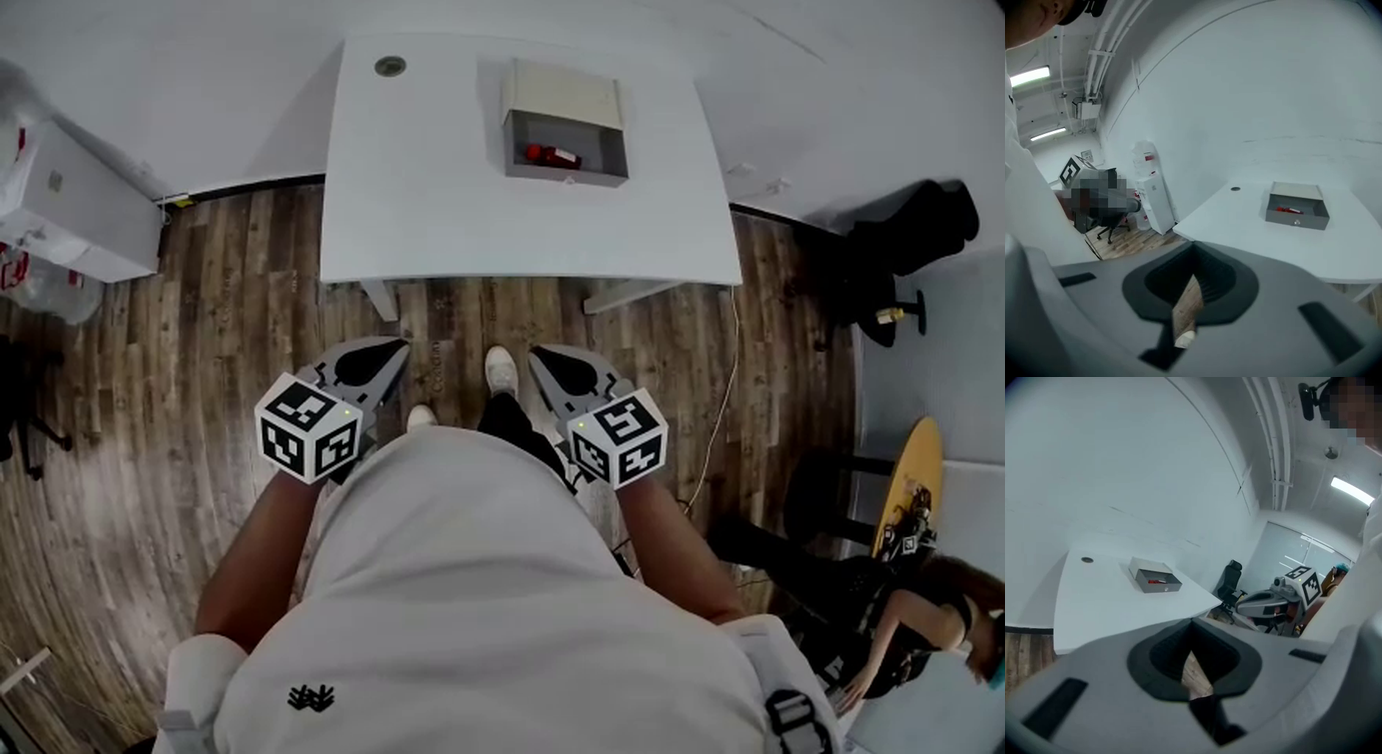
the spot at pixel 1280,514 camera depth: 203 cm
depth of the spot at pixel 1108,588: 38 cm
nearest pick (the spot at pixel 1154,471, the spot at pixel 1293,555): the spot at pixel 1154,471
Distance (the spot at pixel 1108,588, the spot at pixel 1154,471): 75 cm
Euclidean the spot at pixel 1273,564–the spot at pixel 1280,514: 118 cm
